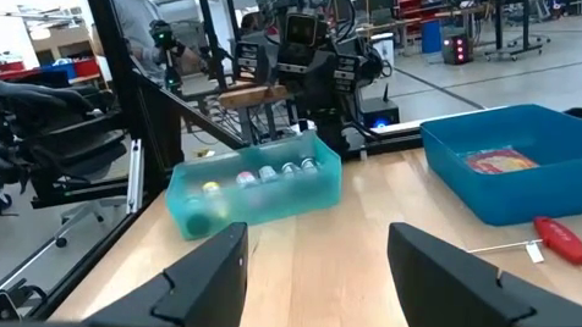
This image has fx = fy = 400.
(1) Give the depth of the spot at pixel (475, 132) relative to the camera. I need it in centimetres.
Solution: 65.2 cm
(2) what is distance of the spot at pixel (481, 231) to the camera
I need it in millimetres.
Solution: 444 mm
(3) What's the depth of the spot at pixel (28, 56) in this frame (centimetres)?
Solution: 455.0 cm
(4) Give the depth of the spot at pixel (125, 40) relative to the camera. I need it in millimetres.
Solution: 718 mm
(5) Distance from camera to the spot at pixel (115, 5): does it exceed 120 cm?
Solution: no
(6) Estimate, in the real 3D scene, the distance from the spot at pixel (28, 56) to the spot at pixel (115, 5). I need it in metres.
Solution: 4.795 m
